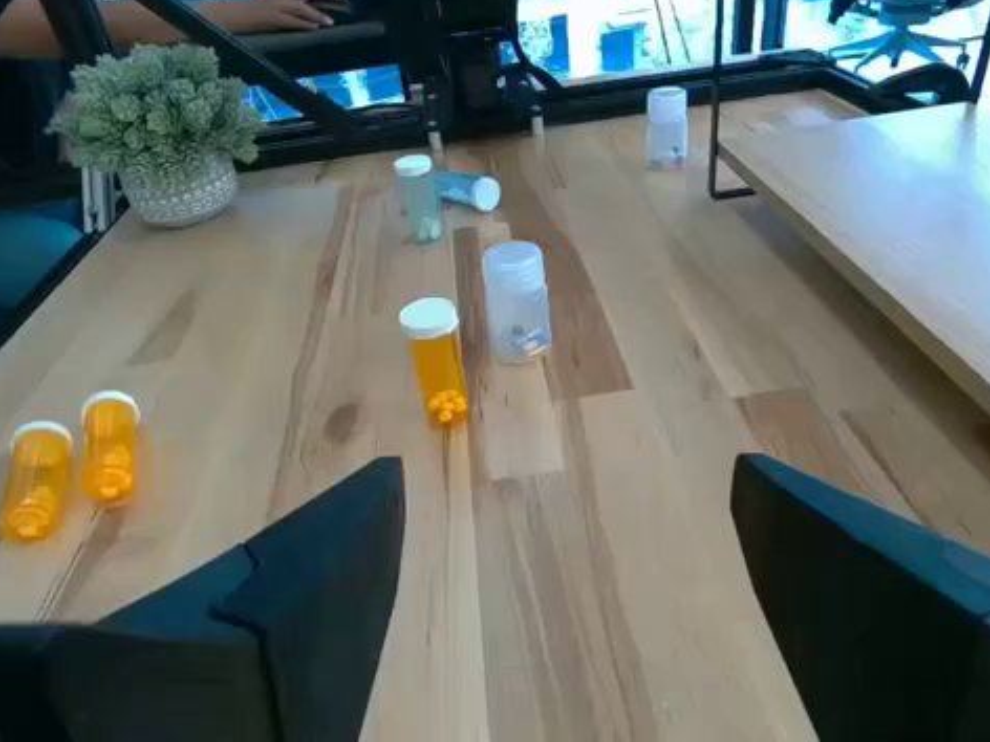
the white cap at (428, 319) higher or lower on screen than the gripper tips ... higher
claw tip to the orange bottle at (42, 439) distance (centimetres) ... 33
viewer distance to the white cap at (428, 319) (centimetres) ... 31
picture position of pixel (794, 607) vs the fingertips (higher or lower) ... lower
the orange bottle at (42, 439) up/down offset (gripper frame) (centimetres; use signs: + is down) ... 10
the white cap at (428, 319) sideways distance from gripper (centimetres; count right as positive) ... -5
